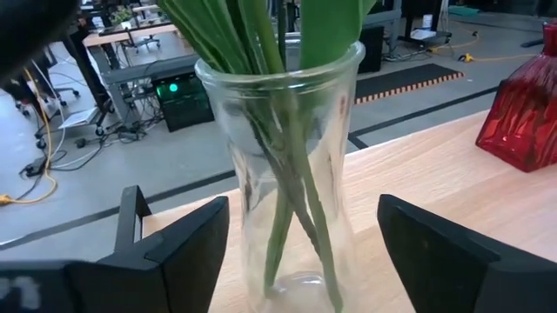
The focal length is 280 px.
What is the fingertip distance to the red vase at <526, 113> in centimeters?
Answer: About 23.7 centimetres from the red vase at <526, 113>.
